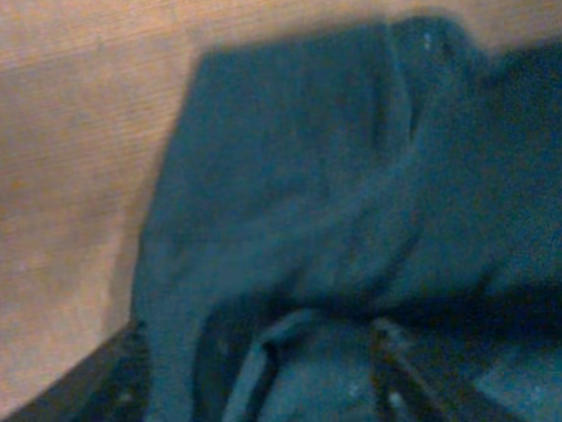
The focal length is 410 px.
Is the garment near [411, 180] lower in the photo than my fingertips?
no
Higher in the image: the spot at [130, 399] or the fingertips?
the fingertips
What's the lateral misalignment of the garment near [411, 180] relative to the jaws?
0.072 meters right
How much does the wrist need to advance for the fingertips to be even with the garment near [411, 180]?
0.111 meters
